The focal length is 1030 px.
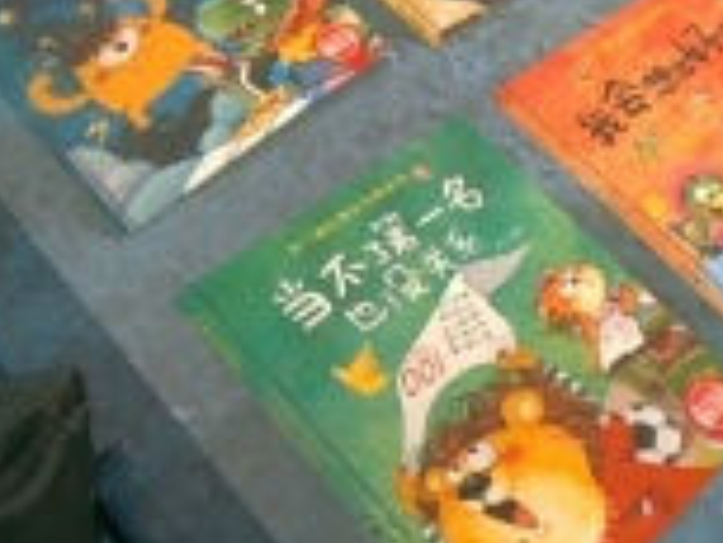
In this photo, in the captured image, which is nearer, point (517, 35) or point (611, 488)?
point (611, 488)

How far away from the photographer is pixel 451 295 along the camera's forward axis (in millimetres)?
113

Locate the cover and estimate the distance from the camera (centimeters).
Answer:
(545, 271), 11.5 centimeters

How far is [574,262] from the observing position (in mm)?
116

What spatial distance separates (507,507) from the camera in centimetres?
9.8

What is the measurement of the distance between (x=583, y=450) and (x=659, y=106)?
0.052m

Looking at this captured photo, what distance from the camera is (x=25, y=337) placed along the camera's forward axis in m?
0.108

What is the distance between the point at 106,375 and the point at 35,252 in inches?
0.76

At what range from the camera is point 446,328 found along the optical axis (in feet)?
0.362

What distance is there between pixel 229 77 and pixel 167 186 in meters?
0.019

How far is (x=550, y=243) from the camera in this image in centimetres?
11.8

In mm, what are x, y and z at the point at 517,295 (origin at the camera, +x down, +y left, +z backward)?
(3, -17, -113)

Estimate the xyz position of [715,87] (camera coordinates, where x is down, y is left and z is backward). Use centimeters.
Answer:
(-2.4, -4.6, -13.4)

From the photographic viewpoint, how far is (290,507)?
3.89 inches

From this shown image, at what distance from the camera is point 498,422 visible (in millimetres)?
103
